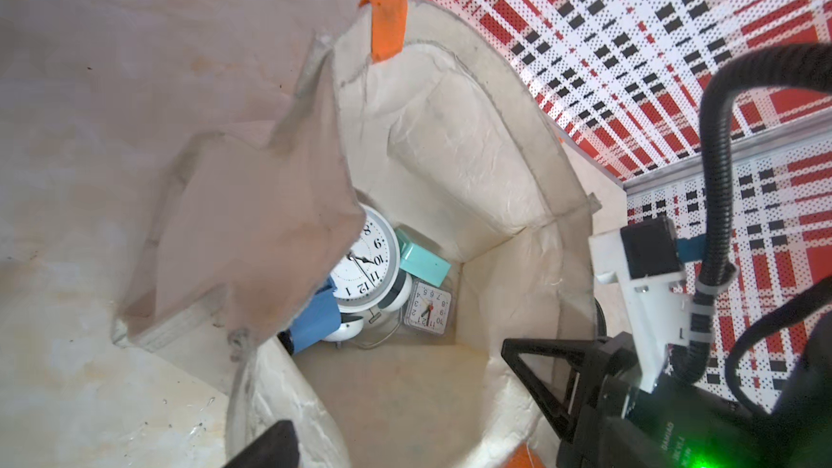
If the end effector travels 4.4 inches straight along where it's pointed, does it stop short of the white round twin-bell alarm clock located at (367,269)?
Yes.
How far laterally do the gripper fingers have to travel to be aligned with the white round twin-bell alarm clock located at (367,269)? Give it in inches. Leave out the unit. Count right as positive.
-3.2
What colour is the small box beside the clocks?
Teal green
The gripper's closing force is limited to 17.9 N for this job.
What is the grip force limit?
17.9 N
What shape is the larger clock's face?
It is round.
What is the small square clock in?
An open paper-like bag
